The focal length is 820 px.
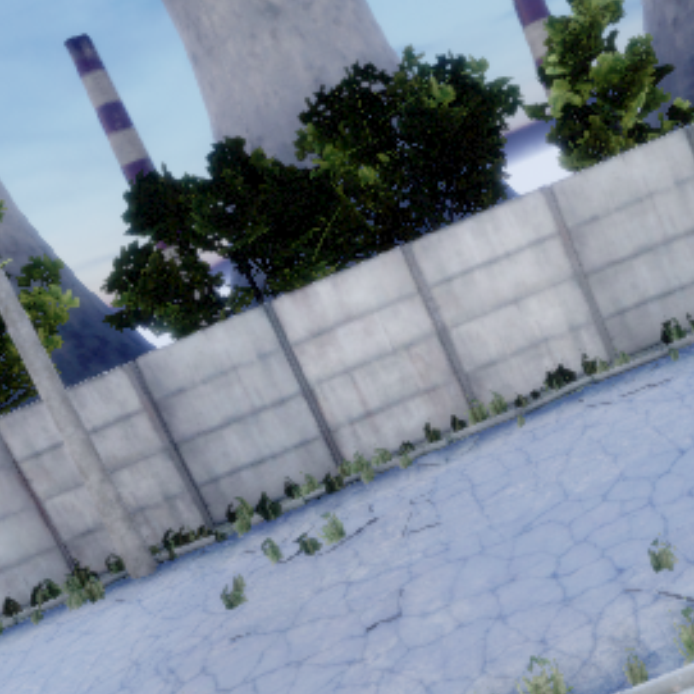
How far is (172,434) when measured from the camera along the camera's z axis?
55.7 feet

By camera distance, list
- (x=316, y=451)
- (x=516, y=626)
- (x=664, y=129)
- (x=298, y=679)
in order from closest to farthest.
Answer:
(x=516, y=626)
(x=298, y=679)
(x=316, y=451)
(x=664, y=129)

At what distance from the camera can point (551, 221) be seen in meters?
15.2

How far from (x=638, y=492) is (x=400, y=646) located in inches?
135

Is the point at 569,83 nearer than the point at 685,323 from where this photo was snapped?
No

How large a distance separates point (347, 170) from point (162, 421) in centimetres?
907

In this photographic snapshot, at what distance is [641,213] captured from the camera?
14894 mm

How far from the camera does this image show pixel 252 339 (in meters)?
16.4

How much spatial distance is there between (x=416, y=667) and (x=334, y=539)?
4459 mm

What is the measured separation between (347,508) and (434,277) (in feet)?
15.1

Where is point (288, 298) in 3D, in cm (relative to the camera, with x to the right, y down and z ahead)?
(-103, -97, 1618)

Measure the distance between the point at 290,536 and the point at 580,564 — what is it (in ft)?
21.9

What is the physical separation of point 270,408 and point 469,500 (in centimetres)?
560

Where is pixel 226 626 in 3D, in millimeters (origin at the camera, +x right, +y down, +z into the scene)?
(-1582, 3881, 12040)

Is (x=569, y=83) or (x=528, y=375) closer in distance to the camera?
(x=528, y=375)

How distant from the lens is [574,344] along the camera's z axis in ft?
51.3

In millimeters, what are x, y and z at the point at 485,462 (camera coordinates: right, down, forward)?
(2367, 1909, 13564)

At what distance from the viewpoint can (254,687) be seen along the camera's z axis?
32.4 feet

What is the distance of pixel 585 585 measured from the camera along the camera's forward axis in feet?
27.8

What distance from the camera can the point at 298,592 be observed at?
39.1ft

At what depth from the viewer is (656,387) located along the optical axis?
13147mm

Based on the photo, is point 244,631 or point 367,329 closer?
point 244,631

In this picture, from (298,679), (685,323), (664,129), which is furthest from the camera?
(664,129)
